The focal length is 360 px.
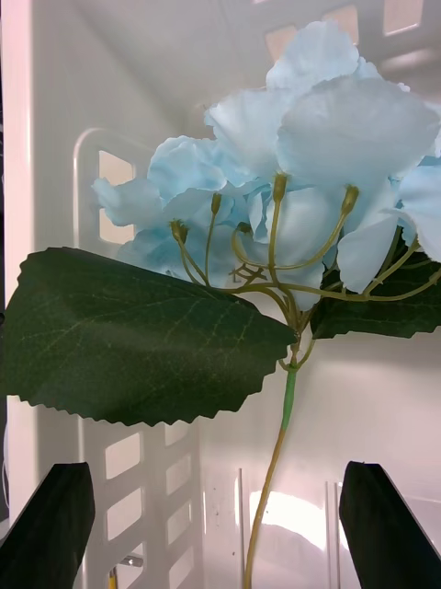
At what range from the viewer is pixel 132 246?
0.153 metres

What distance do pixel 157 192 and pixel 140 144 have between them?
6.3 centimetres

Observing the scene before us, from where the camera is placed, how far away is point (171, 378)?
0.098m

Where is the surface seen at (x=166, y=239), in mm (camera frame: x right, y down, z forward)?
(-21, -23, 149)

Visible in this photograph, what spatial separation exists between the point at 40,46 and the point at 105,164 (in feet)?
0.149

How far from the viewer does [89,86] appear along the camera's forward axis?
0.487ft

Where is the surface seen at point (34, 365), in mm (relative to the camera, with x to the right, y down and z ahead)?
(-55, 21, 107)

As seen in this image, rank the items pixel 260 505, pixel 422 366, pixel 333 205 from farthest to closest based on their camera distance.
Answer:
1. pixel 260 505
2. pixel 422 366
3. pixel 333 205

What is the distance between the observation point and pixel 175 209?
0.422 ft

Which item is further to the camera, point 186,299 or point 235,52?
point 235,52

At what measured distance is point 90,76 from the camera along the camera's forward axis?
0.489ft

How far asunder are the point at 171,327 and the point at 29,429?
67 millimetres

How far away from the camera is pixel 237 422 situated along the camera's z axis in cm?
19.8

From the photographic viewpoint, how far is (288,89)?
0.337 feet

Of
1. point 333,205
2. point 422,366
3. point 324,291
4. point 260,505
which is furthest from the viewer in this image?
point 260,505

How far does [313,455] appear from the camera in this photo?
181mm

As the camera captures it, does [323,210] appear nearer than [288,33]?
Yes

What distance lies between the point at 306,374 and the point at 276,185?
10.7 centimetres

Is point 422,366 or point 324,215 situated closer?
point 324,215

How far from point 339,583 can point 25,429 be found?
167 mm

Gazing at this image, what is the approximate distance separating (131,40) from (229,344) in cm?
14.3

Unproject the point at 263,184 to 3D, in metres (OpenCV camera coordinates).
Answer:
(0.015, -0.037, 0.120)

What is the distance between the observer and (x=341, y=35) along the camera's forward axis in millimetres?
111
